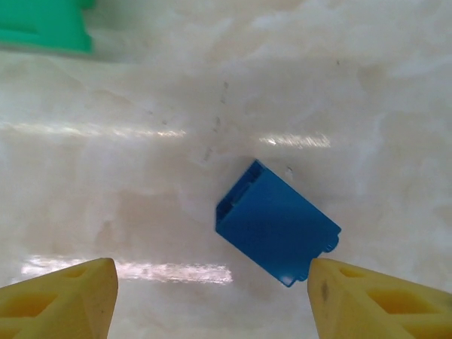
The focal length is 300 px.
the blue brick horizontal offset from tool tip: right 2.4 centimeters
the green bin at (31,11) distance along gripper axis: 4.2 centimeters
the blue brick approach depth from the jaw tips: 2.2 centimeters
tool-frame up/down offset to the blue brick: up 0.3 centimeters
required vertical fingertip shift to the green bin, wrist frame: up 7.5 centimeters
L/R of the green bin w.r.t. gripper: left
